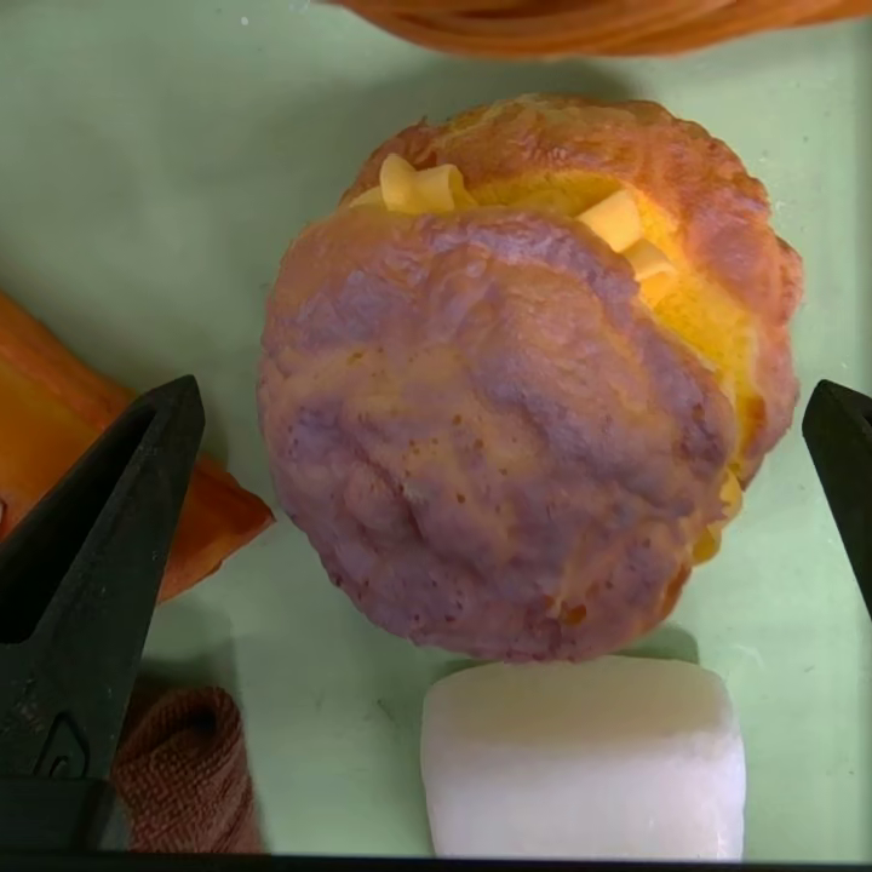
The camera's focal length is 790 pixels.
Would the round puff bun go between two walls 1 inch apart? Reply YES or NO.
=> NO
